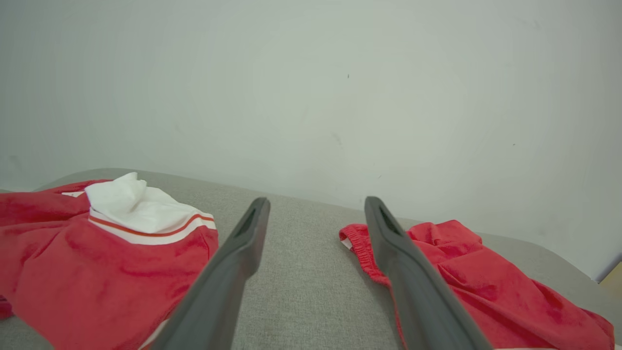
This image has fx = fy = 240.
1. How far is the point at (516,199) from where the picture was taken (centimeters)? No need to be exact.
Close to 81 cm.
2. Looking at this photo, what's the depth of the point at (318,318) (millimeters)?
It's roughly 223 mm from the lens.
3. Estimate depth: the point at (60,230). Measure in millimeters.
181 mm from the camera.
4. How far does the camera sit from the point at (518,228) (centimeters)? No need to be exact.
87 cm from the camera.
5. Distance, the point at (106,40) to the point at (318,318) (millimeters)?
747 mm or so.
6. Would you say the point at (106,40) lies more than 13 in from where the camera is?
yes
